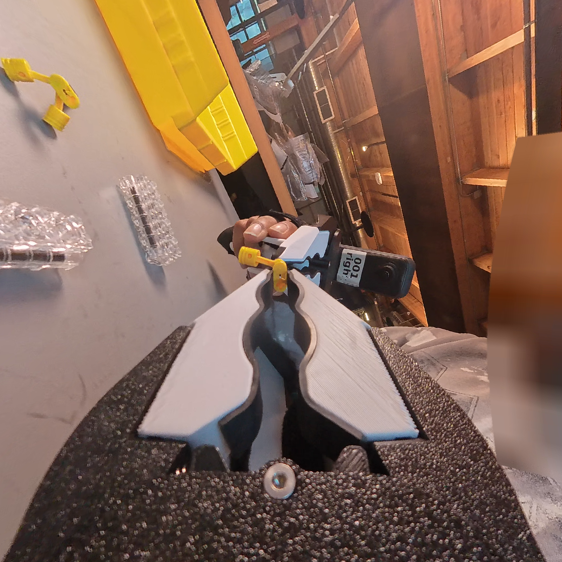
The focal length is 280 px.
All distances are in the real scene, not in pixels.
From the point at column 402, row 394 to the point at column 539, row 106 it is 3.320 meters.
In the real scene, the point at column 96, row 168 and the point at column 193, row 299 are separated by 0.119 meters, point to point.
Ranking the point at column 101, row 17 and the point at column 539, row 106 by depth, the farther comes out as the point at column 539, row 106.
Measured from the camera, the point at column 193, row 299 sits behind the point at column 402, row 394 by 0.186 meters.
From the lens, the point at column 96, row 168 is about 0.198 meters away.
The actual distance between the point at column 65, row 283 and the point at column 447, row 216 is close to 4.552 meters.
The depth of the point at column 447, row 216 is 3.913 meters.
The distance from the camera to the point at column 65, row 283 comes out to 0.130 meters.
